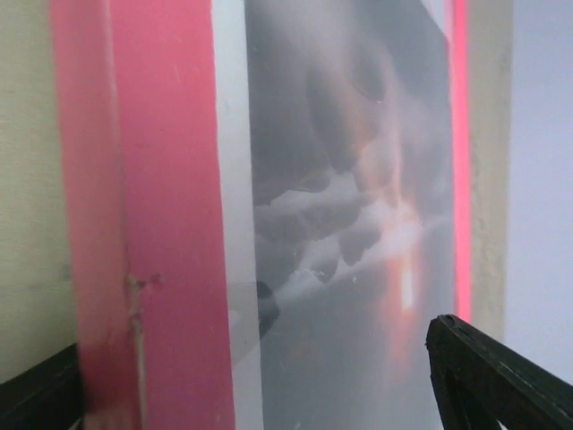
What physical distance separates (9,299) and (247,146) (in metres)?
0.087

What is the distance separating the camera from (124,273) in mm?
76

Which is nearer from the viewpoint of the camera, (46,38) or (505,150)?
(46,38)

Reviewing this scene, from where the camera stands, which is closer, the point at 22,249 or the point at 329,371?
the point at 22,249

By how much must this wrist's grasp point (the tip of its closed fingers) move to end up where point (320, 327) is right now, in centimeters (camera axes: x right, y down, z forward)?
(1.7, 2.4, 8.0)

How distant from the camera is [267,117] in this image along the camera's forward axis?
14.3 cm

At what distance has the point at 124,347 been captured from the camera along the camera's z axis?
0.243ft

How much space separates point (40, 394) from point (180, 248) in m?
0.039

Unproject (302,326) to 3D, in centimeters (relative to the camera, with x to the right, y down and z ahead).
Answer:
(0.7, 5.3, 16.4)

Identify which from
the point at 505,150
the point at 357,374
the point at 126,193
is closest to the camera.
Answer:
the point at 126,193

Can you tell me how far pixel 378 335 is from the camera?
21.8cm

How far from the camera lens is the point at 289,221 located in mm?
155

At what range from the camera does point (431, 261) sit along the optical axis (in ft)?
0.926

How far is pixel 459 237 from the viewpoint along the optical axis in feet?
1.120

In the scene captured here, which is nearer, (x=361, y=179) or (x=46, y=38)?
(x=46, y=38)

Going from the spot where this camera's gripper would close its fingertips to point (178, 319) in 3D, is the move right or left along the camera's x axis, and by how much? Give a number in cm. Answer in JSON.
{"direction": "left", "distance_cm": 2.7}

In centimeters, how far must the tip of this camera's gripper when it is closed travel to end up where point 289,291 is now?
6.1

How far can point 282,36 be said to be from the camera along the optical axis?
0.488 feet

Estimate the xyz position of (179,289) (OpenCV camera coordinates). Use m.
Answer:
(-0.026, 0.019, 0.086)

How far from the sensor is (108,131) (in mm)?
75

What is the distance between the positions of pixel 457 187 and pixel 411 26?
6.13 inches

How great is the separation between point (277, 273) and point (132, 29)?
104 mm

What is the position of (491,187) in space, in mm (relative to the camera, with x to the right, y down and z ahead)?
(255, -32, 435)

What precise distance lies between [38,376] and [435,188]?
0.284 metres

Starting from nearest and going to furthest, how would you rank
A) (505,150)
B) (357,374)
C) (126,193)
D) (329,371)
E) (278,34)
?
(126,193) < (278,34) < (329,371) < (357,374) < (505,150)

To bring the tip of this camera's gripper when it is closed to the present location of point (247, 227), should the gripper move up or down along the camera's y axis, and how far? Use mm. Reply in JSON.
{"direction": "up", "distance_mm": 28}
